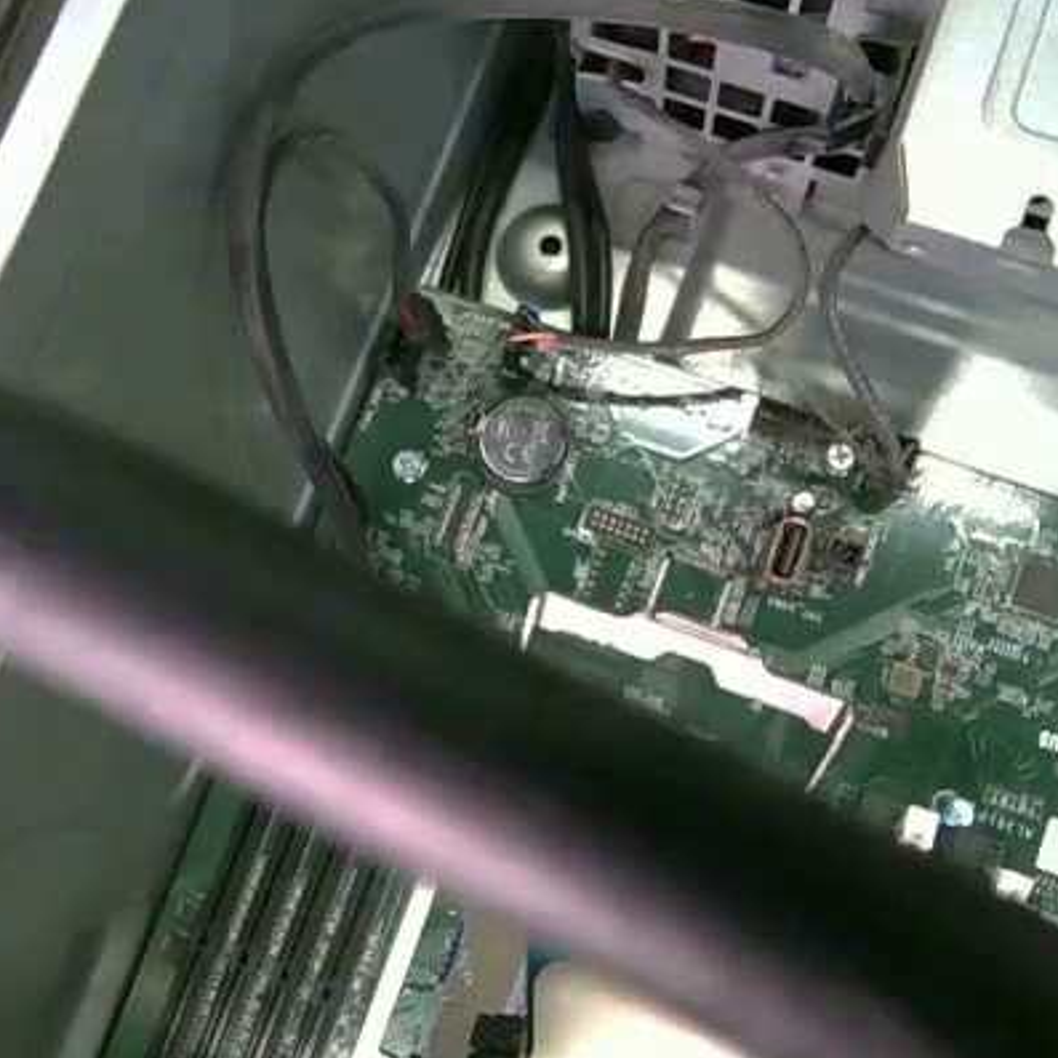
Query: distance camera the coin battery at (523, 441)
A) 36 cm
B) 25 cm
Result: B
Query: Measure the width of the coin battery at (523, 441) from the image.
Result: 2 cm.
